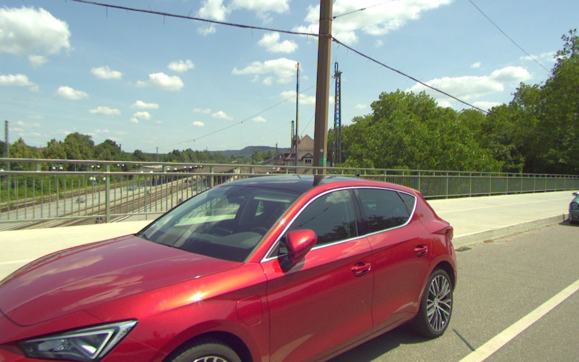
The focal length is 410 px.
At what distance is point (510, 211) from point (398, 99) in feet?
194

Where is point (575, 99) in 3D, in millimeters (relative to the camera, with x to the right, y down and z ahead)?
(29952, -8339, 46356)

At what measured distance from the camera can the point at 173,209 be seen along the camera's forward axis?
3.54 meters

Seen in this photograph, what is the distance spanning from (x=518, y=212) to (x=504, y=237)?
4.40 metres

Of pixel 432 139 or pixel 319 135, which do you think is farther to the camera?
pixel 432 139

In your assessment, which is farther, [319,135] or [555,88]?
[555,88]

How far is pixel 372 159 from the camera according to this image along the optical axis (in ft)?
88.2

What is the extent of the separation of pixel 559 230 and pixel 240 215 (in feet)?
35.9

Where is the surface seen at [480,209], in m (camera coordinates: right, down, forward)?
(6.29, 0.89, 14.33)

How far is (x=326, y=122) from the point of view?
1350cm

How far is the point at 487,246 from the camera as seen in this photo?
29.4ft

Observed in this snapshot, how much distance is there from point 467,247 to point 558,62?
49.3 m

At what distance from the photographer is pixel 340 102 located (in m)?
40.6

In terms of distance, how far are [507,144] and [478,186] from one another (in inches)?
1220

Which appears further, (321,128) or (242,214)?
(321,128)

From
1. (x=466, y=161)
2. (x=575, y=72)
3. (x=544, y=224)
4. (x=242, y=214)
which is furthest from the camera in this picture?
(x=575, y=72)

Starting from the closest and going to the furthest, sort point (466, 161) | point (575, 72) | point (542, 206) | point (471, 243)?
point (471, 243) → point (542, 206) → point (466, 161) → point (575, 72)

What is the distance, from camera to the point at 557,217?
46.5 feet

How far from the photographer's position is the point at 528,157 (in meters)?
45.2

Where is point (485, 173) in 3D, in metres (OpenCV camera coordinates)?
(11.42, -0.47, 25.43)

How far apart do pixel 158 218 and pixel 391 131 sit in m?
24.7

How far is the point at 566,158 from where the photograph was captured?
41211 millimetres

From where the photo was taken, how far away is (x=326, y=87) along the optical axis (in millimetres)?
13442
